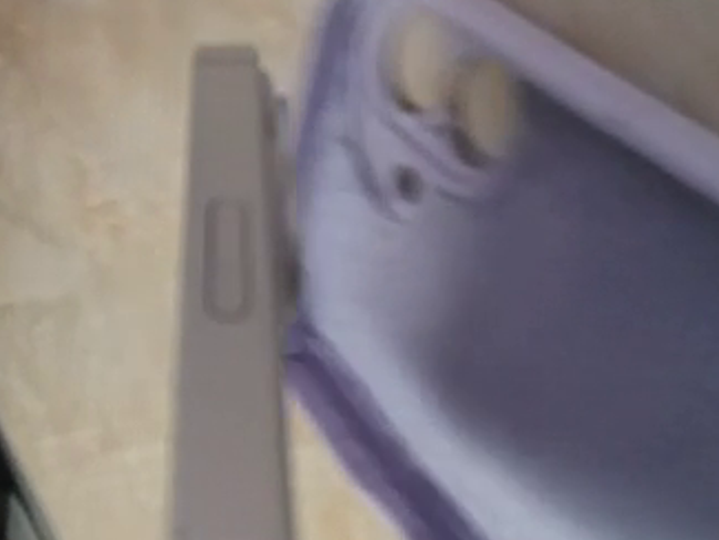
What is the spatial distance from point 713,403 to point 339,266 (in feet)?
0.263

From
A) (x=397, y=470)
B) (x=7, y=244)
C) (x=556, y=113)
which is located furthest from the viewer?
(x=7, y=244)

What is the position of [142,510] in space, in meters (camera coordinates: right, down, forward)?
(-0.055, 0.061, 0.281)

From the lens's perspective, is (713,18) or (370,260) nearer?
(713,18)

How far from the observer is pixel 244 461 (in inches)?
2.70

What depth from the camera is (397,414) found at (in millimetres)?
186

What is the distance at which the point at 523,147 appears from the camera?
0.512 ft

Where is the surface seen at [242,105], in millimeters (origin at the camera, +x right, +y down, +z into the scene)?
(-12, -16, 111)

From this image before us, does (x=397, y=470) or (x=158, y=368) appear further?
(x=158, y=368)

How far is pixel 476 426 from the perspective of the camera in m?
0.169

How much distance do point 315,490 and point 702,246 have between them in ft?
0.334

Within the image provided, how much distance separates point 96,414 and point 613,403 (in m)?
0.188

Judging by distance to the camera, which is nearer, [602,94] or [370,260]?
[602,94]

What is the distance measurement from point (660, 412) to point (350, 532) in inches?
3.08

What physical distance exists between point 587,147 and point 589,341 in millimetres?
25

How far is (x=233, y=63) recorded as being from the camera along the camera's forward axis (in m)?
0.120

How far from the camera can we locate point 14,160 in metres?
0.341

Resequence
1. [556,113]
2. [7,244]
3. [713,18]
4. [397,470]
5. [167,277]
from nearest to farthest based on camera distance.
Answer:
[713,18], [556,113], [397,470], [167,277], [7,244]

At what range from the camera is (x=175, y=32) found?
0.239m

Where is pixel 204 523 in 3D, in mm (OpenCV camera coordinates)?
(-9, 15, 64)

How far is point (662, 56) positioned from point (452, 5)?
0.131ft

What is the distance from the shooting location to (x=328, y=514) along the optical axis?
207 millimetres

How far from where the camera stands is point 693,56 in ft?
0.430
